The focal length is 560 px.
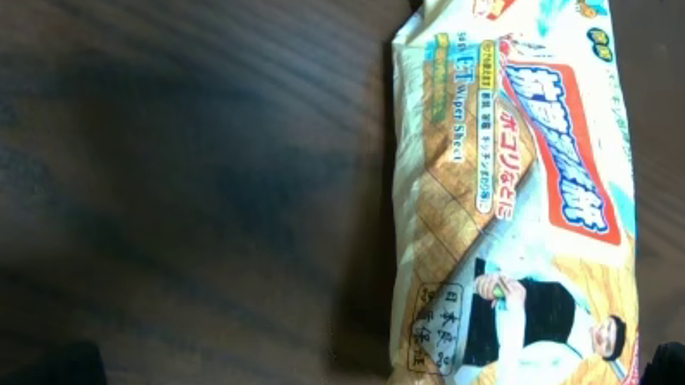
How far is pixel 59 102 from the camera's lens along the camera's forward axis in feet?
0.554

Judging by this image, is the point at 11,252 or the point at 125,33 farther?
the point at 125,33

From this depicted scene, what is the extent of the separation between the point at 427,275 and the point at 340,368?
0.049 metres

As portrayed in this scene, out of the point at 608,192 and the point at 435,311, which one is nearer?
the point at 435,311

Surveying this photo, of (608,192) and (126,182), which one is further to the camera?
(608,192)

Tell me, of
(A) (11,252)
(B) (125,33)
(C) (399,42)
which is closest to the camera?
(A) (11,252)

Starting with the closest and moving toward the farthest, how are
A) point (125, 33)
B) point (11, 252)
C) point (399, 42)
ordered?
point (11, 252), point (125, 33), point (399, 42)

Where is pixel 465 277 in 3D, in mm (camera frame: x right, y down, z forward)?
(37, 25, 168)

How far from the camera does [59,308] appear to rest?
0.160 m

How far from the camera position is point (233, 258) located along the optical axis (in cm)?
18.4

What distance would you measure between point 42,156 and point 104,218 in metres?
0.025

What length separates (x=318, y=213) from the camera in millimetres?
200

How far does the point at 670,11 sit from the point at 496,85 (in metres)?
0.219

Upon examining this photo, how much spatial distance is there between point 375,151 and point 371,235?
3.3cm

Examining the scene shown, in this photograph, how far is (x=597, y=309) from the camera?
0.184 metres

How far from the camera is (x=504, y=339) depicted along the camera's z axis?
16.5cm

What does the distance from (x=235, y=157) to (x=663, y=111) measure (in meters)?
0.253

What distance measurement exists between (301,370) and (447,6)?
0.140 meters

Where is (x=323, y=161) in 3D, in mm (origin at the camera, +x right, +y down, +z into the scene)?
(-7, -11, 205)

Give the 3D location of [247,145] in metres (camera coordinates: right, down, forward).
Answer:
(-0.032, -0.016, 0.193)

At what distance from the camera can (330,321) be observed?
195 mm

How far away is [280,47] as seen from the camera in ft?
0.674

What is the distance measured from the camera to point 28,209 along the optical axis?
6.32 inches
